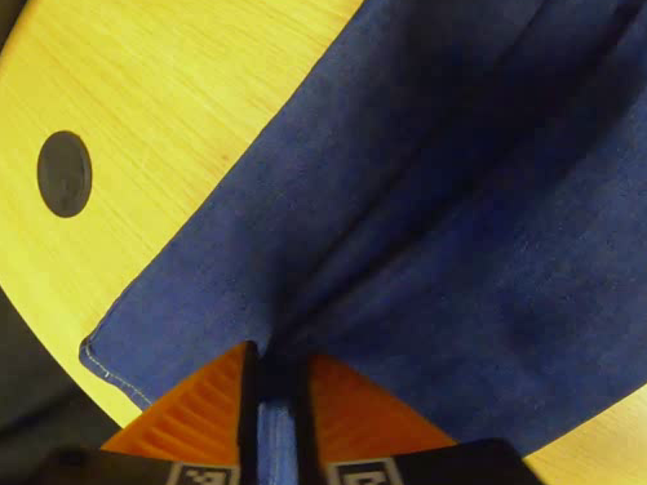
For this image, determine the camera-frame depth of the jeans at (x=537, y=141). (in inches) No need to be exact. 5 in
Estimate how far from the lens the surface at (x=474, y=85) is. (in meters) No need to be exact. 0.13 m
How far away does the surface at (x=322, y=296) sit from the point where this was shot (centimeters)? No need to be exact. 16 cm
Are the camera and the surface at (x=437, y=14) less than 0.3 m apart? yes
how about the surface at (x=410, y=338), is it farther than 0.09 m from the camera yes
